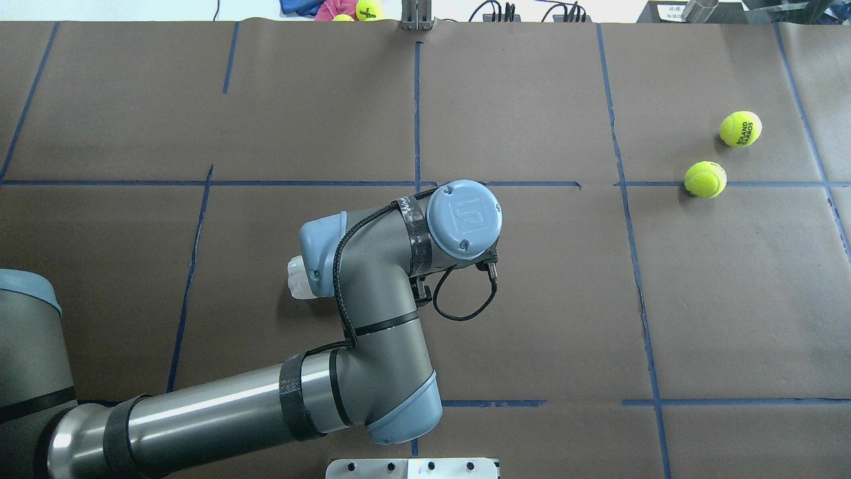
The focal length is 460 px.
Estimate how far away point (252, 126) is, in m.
0.938
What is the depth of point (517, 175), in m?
0.903
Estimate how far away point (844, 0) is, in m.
1.142
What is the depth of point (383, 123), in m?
0.944
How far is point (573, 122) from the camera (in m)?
0.947
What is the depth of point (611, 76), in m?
0.989
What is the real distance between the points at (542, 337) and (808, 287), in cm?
49.1
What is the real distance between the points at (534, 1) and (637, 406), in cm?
99.6
